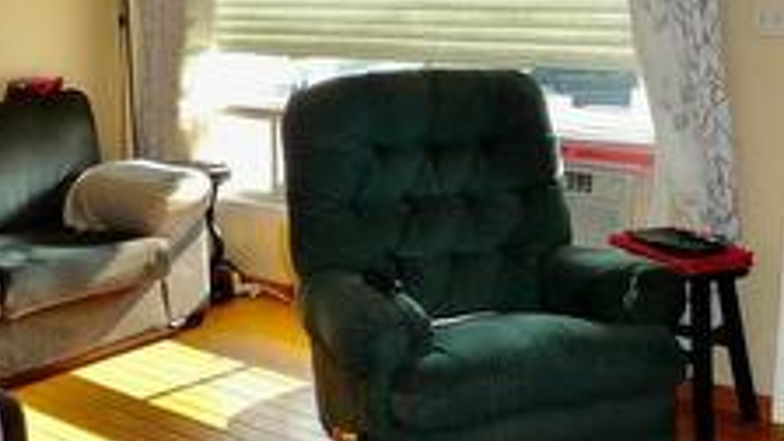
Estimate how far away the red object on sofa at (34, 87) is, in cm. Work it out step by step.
Endpoints: (4, 89), (65, 85)
Physical span: about 26.1 cm
Apparent span = sqrt((65 - 4)^2 + (89 - 85)^2) = 61 px
Focal length: about 1010 px
Distance from the camera = focal length * physical span / apparent span = 1010 * 26.1 / 61 = 432.1 cm
